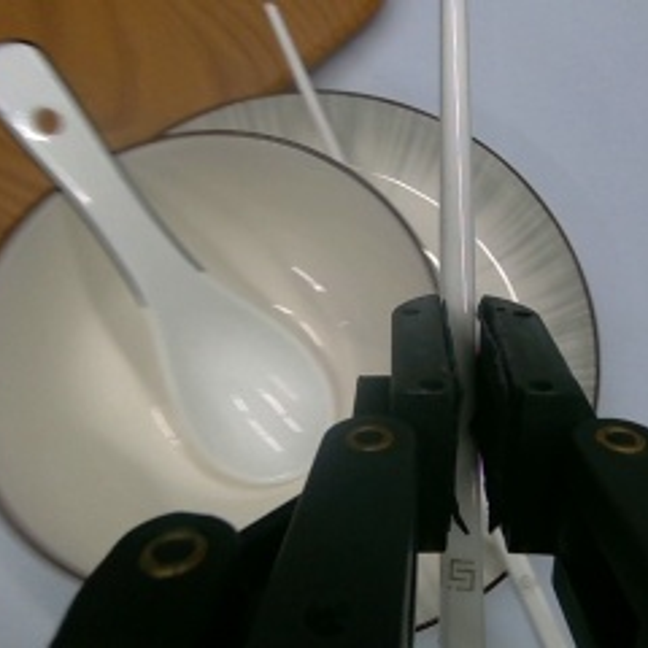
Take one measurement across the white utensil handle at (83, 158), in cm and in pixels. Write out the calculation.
Real span ≈ 1.5 cm
Edge pixels: (54, 181), (103, 144)
Apparent span = √((103 − 54)² + (181 − 144)²) = 61 px
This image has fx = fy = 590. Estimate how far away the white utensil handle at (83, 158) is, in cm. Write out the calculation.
Depth = focal length × real span / apparent span = 590 × 1.5 / 61 = 14.5 cm
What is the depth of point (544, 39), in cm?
26.6
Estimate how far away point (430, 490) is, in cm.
7.8
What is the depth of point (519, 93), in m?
0.257
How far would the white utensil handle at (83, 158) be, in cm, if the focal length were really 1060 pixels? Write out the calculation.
Depth = focal length × real span / apparent span = 1060 × 1.5 / 61 = 26.1 cm
